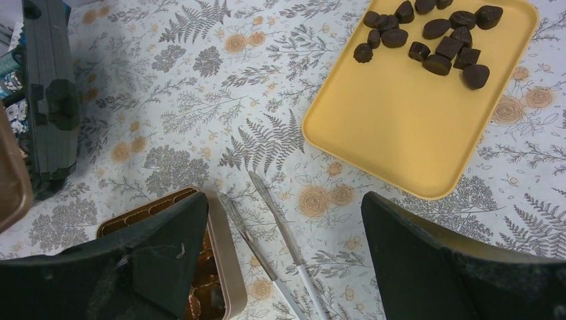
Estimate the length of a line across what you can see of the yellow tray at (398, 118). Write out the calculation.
Physical size ≈ 22.5 cm
Edges: (350, 38), (492, 111)
Apparent size = √((492 - 350)² + (111 - 38)²) = 160 px
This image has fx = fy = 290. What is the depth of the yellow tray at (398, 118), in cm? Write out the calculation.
Distance from the camera = focal length × physical size / apparent size = 290 × 22.5 / 160 = 40.8 cm
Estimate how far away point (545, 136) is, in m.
0.355
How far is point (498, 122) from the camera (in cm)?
37.2
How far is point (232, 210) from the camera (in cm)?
43.5
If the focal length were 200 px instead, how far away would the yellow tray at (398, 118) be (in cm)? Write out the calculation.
Distance from the camera = focal length × physical size / apparent size = 200 × 22.5 / 160 = 28.1 cm
